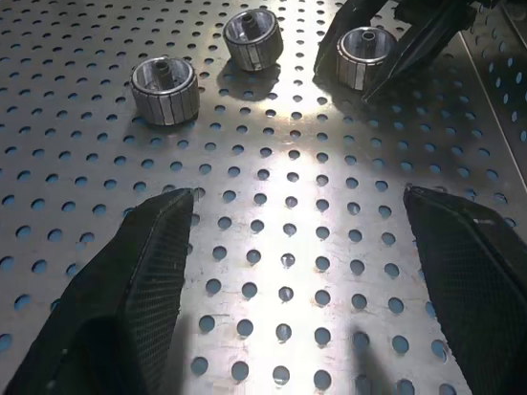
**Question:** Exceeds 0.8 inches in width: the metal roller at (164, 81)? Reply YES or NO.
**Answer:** YES

